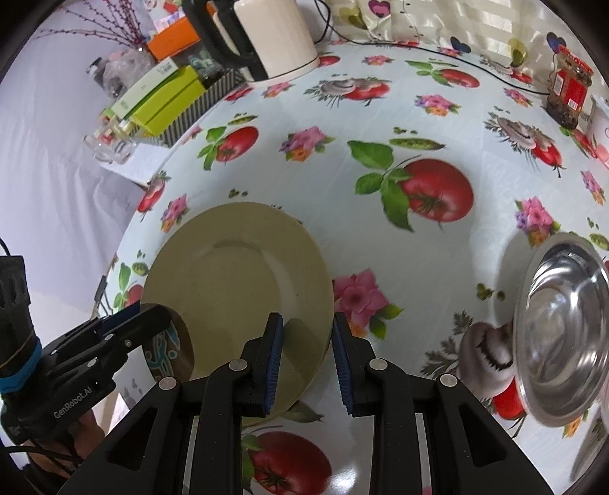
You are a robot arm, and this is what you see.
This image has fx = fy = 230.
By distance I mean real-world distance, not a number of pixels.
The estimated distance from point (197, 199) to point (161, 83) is 297 millimeters.
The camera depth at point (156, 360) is 133 millimeters.
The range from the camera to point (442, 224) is 155 millimeters.
